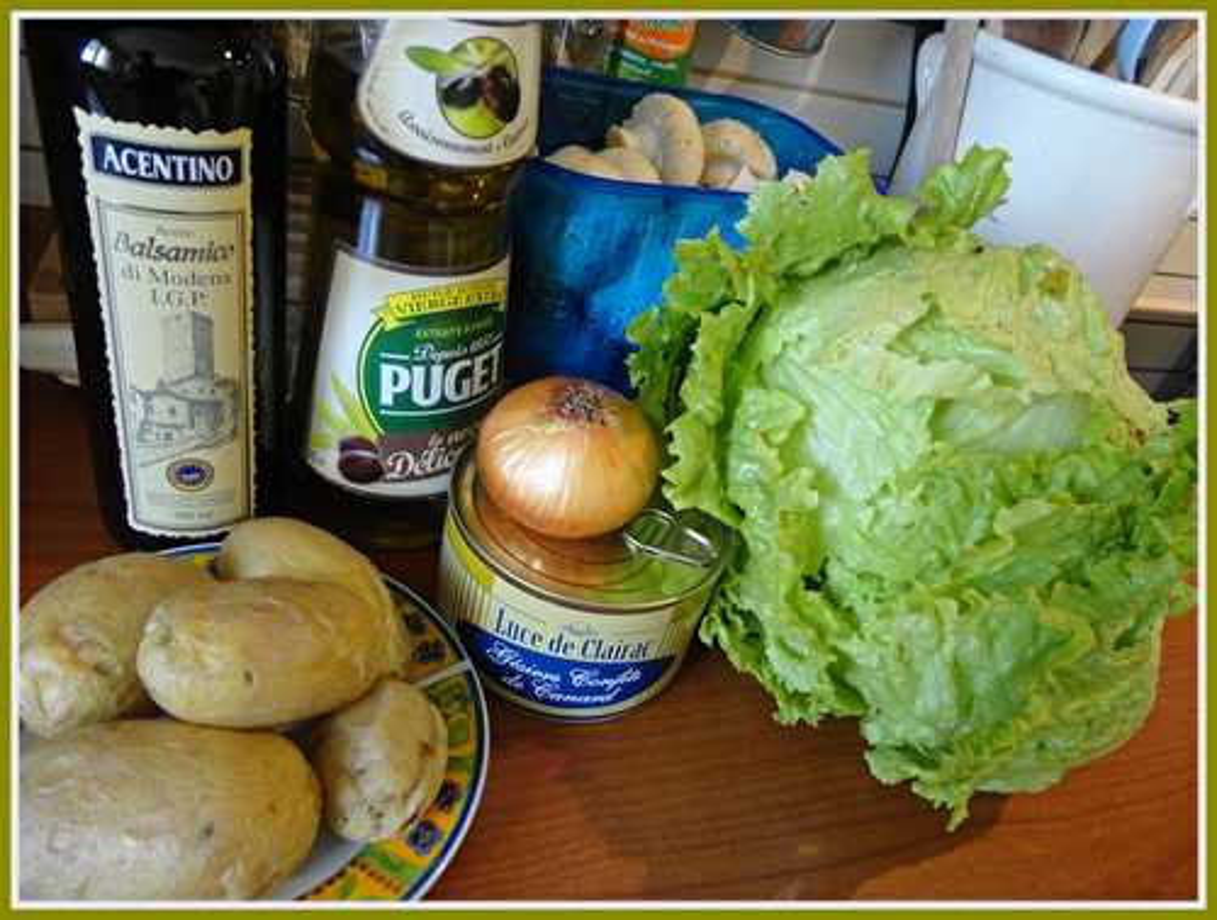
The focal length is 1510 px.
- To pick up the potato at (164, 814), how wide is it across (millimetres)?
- 53 mm
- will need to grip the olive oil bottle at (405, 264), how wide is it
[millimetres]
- I'd estimate 71 mm.
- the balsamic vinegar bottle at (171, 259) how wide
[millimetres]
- 73 mm, roughly.
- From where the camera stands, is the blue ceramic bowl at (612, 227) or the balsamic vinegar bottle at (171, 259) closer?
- Pretty sure it's the balsamic vinegar bottle.
